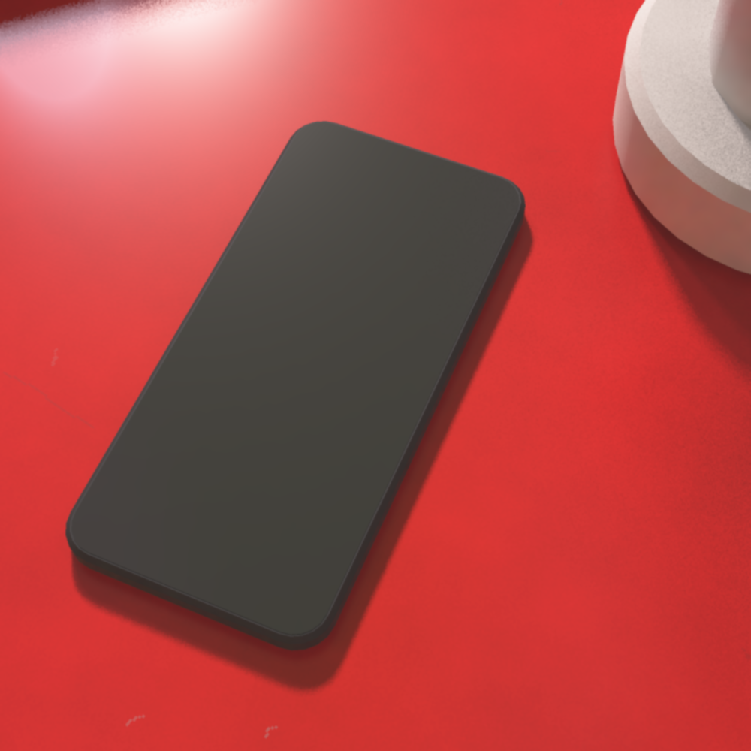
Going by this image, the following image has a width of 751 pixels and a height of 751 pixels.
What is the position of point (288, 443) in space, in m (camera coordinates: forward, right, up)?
(0.383, -0.024, -0.019)

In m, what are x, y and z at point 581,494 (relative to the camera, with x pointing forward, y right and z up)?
(0.383, 0.056, -0.033)

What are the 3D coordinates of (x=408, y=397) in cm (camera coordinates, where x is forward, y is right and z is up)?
(39.0, 0.9, -0.6)

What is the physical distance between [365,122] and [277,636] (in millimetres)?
176

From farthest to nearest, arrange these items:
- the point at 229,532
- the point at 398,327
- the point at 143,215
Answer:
the point at 143,215 > the point at 398,327 > the point at 229,532

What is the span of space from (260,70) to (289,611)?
0.192 m

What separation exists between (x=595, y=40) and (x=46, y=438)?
0.728 feet

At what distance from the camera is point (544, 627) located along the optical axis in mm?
364

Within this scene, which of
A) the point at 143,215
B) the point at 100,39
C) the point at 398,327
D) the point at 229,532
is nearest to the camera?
the point at 229,532

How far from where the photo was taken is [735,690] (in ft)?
1.163

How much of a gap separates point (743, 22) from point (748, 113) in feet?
0.093

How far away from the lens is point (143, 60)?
0.465m

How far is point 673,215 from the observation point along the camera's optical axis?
415mm

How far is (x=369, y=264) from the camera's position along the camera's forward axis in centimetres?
41.2

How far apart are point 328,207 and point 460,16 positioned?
96mm

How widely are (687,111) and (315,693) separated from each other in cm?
19.5

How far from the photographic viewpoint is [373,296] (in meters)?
0.407

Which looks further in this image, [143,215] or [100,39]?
[100,39]

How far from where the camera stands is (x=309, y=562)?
36.6 cm

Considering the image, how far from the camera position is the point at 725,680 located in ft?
1.168

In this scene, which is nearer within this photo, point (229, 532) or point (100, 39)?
point (229, 532)

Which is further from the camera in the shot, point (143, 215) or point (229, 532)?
point (143, 215)

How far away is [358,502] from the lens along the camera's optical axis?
1.227 ft
